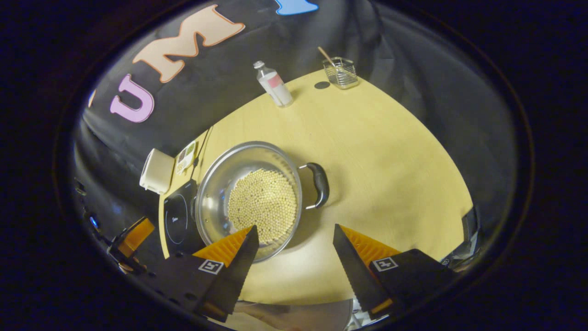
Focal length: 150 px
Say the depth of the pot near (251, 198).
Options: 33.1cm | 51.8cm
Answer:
33.1cm
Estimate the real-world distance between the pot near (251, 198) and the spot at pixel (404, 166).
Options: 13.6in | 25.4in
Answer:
13.6in
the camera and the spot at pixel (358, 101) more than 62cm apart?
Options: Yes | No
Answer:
No
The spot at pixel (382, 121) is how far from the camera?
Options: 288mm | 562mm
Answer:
288mm
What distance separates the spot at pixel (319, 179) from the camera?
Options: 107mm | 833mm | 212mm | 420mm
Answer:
212mm
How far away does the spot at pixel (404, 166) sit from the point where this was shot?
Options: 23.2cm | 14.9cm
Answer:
23.2cm
